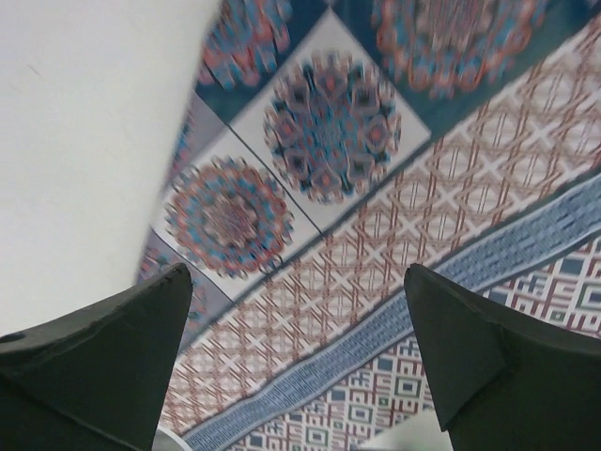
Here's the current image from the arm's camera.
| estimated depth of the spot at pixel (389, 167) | 11 in |
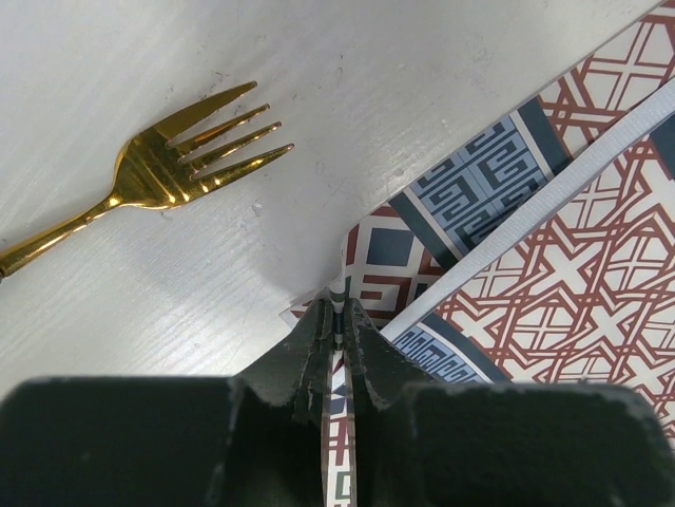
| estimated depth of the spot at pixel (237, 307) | 6 in |
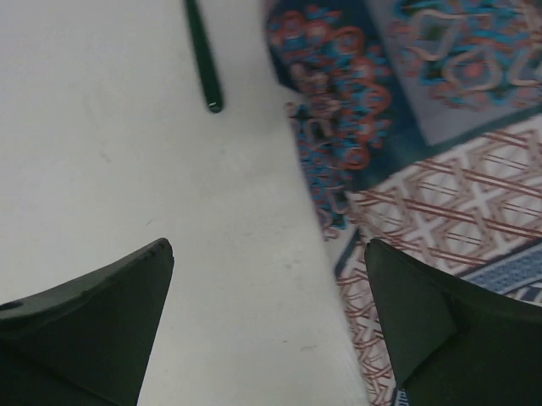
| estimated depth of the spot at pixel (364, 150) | 8 in |
